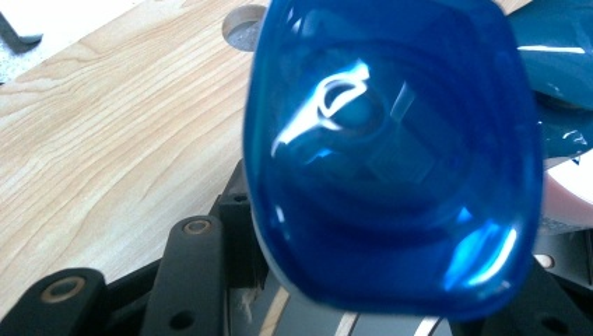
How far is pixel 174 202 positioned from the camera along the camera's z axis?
0.20 meters

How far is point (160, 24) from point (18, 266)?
19.7 cm

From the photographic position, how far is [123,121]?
0.22 metres

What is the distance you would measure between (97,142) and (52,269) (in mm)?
85

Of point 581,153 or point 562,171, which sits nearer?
point 581,153

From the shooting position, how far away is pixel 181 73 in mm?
232

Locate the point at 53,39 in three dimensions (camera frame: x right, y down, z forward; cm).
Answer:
(-78.2, -41.4, 97.0)

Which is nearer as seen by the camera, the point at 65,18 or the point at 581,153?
the point at 581,153

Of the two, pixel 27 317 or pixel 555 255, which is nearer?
pixel 27 317

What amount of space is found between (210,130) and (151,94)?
5.5cm

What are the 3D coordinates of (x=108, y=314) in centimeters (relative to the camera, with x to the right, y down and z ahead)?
(-3.8, 2.9, 6.1)

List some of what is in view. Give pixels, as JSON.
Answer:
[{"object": "blue-capped bottle", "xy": [392, 156]}]

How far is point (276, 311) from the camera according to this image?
177 mm

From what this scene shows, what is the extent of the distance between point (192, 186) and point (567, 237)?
0.811 ft

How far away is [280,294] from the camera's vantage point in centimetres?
18.0

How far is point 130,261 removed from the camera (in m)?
0.18

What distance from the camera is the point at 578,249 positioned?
19.3 centimetres

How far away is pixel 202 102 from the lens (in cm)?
22.4
